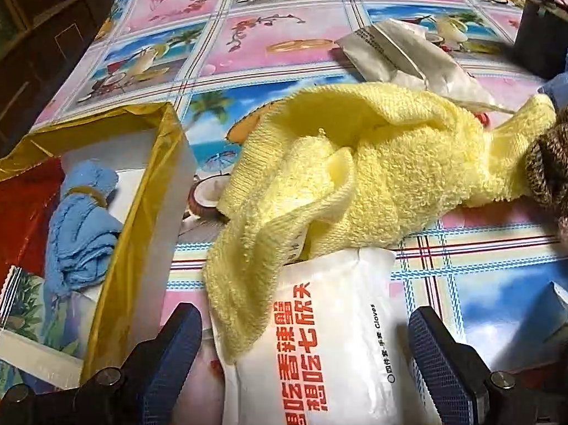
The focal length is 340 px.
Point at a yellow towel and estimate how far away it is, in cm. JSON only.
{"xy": [346, 166], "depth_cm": 11.7}
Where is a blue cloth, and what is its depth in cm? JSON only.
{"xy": [82, 241], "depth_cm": 13.0}
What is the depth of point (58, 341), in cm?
11.2
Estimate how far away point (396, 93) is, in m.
0.112
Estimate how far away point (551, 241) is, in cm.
13.4
